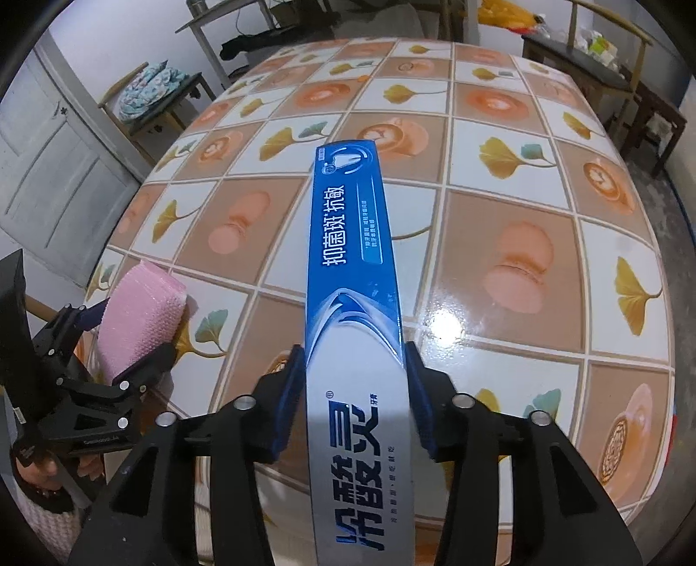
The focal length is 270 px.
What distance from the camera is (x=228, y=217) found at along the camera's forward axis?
7.61 inches

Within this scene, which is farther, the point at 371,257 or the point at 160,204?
the point at 160,204

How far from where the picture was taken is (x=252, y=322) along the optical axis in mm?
151

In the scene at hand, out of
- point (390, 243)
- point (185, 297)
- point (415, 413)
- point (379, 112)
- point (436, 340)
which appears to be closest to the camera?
point (415, 413)

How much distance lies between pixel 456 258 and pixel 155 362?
19.6cm

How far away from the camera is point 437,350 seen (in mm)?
125

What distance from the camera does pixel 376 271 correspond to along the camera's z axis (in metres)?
0.100

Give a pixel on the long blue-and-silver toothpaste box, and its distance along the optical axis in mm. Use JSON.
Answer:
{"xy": [352, 270], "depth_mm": 101}

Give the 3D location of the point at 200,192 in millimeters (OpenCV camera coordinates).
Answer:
(-153, -92, 220)

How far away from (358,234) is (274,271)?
0.077 m

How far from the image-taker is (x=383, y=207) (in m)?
0.111

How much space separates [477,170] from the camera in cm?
16.6

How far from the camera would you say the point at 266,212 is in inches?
7.31

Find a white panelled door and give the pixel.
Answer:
(48, 173)

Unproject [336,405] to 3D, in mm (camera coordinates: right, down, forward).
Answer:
(-6, 40, 83)

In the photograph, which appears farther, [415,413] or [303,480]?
[303,480]

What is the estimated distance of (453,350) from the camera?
0.403 feet

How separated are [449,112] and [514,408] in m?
0.241

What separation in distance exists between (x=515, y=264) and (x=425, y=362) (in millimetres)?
76
